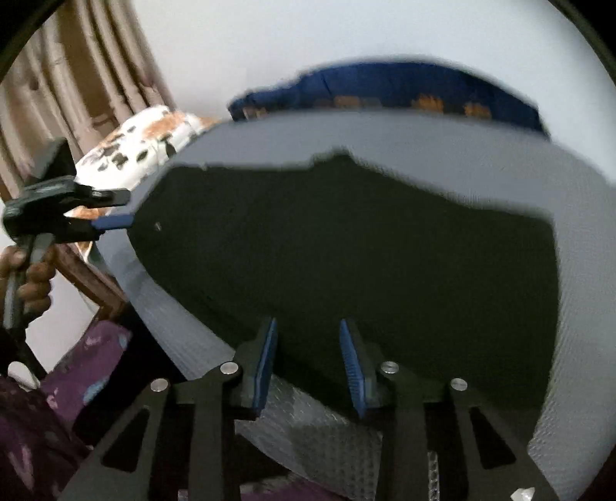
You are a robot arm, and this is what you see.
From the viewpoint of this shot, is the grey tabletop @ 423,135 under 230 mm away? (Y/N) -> N.
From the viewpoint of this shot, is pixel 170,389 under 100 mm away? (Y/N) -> Y.
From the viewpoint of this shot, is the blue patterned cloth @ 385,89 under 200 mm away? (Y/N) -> N.
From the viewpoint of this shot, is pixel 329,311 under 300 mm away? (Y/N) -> Y.
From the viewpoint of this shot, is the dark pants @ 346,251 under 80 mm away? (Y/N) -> N.
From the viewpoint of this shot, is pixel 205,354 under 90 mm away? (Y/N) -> N.
